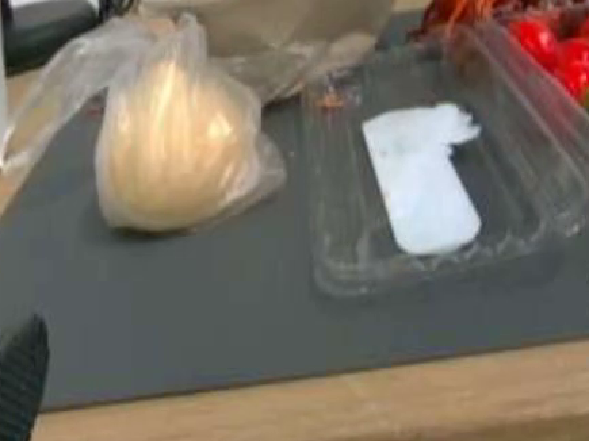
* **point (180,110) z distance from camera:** 12 inches
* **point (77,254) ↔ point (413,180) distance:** 6 inches
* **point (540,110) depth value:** 12 inches
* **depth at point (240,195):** 12 inches
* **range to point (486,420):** 8 inches
